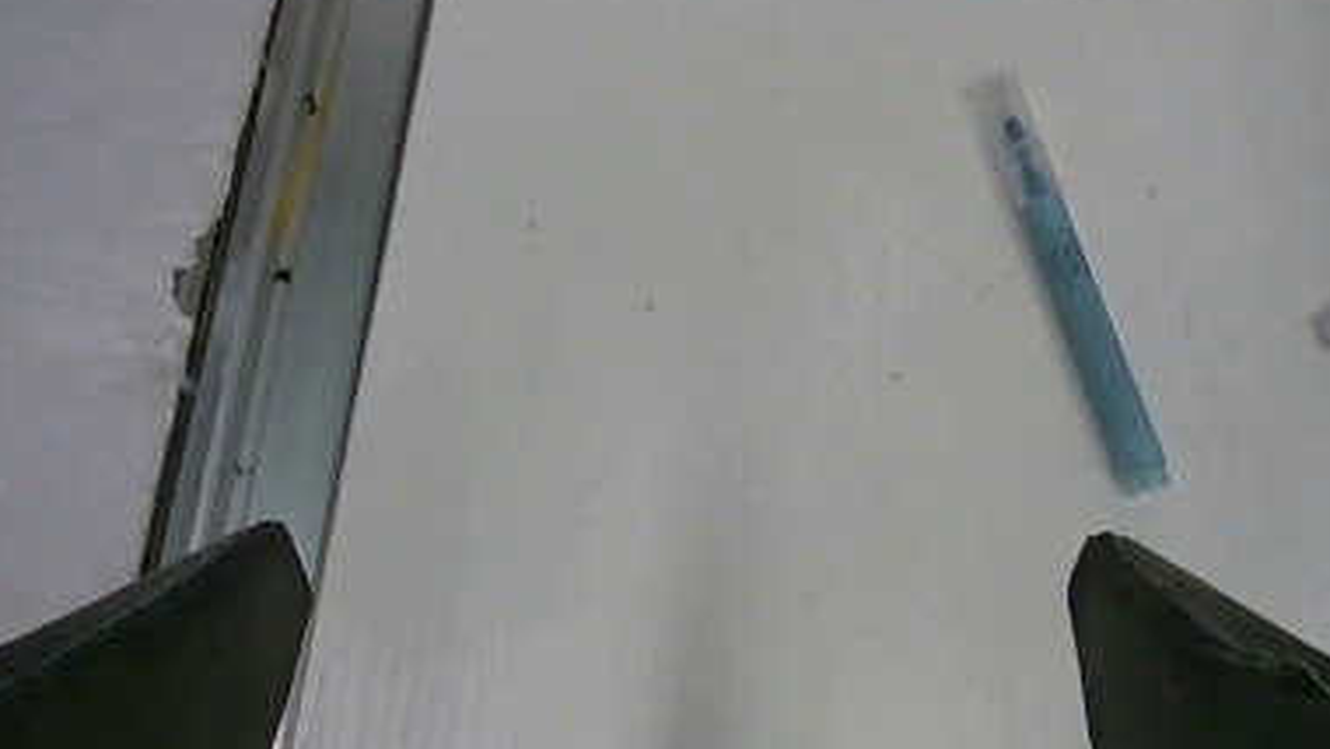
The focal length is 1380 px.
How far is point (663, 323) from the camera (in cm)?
35.2
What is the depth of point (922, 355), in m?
0.352
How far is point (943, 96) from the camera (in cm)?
37.7
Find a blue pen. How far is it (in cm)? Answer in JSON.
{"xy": [1135, 449], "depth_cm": 34.1}
